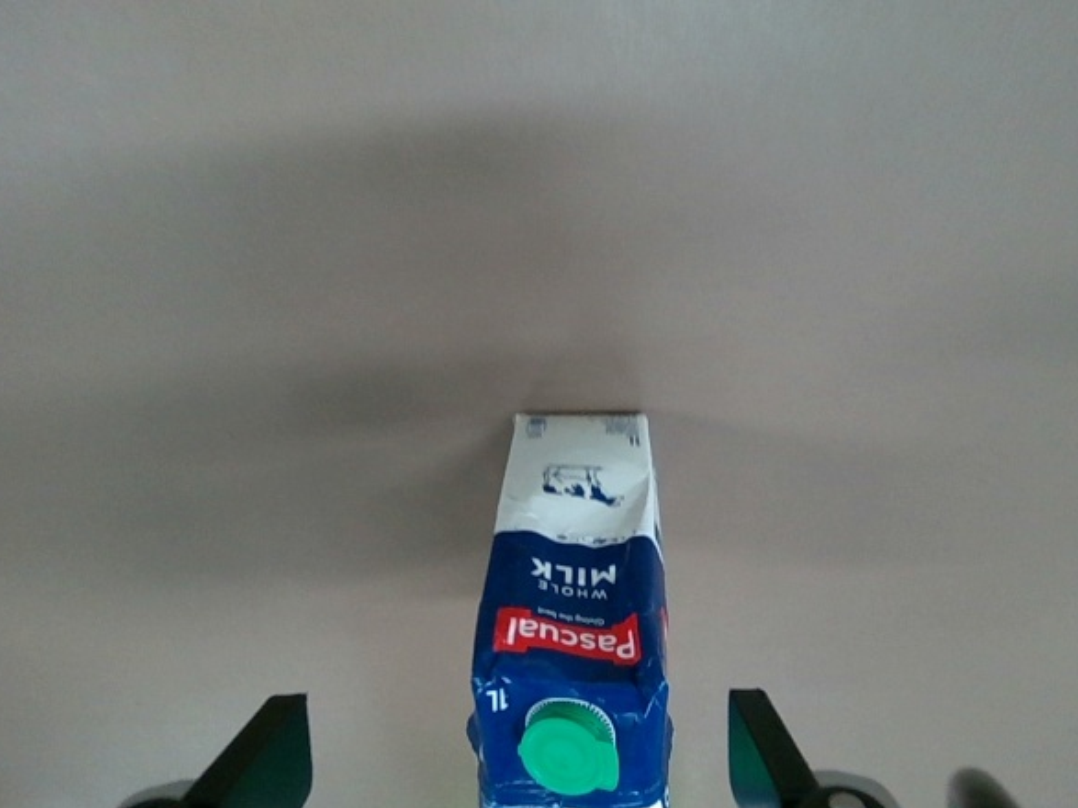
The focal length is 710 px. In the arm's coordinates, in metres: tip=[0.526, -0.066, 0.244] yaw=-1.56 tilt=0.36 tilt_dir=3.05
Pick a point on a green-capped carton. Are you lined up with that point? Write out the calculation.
Green-capped carton: pixel (572, 627)
Spot straight below the gripper: (558, 340)
Offset right in the image ≈ 0.010 m
Offset up in the image ≈ -0.056 m
Image right, in the arm's axes = (cos(yaw), sin(yaw)) = (cos(-1.56), sin(-1.56)) = (0.011, -1.000)
Image up, in the arm's axes = (-sin(yaw), cos(yaw)) = (1.000, 0.011)
Move = offset right × image right + offset up × image up = 0.010 × (0.011, -1.000) + (-0.056) × (1.000, 0.011) = (-0.056, -0.011) m
New position = tip + move = (0.526, -0.066) + (-0.056, -0.011) = (0.470, -0.077) m
Distance to move = √((-0.056)² + (-0.011)²) = 0.057 m
Lined up (within 0.02 m)? 0.057 ≥ 0.02, so no
